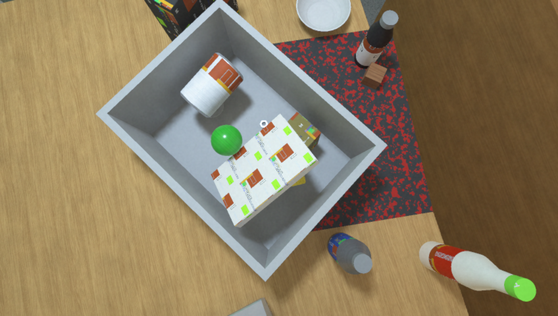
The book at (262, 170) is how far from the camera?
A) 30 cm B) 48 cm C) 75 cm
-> B)
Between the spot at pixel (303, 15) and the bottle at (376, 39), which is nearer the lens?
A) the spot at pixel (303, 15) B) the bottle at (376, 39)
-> B)
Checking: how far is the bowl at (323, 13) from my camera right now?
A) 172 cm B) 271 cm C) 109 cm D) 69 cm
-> D)
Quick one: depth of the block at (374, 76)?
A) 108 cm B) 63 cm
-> B)
